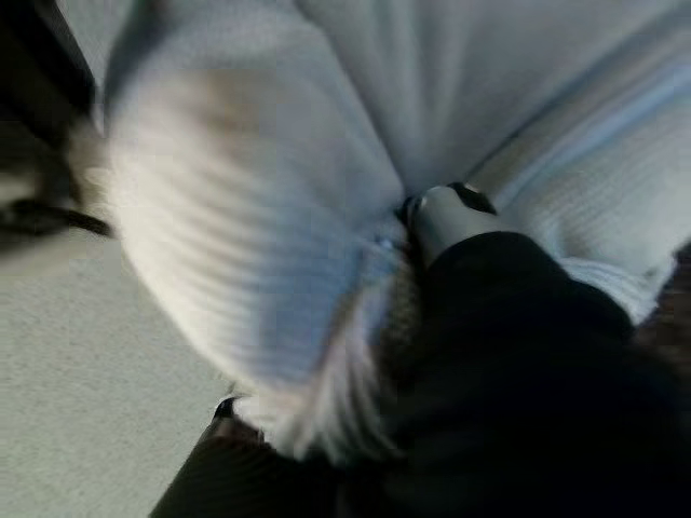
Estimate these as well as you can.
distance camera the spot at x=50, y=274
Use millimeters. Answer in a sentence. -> From the lens, the spot at x=50, y=274 is about 300 mm away.
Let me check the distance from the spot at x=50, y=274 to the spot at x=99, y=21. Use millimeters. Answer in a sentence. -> The distance separating the spot at x=50, y=274 and the spot at x=99, y=21 is roughly 233 mm.
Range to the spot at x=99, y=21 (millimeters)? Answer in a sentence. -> The depth of the spot at x=99, y=21 is 293 mm.
